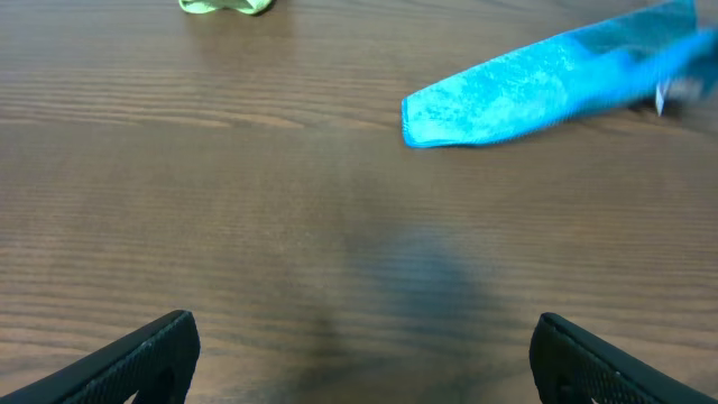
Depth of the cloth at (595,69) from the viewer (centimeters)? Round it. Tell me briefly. It's roughly 29 cm from the lens.
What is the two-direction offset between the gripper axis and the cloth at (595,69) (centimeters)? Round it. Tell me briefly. 19 cm to the right and 4 cm up, then it's aligned.
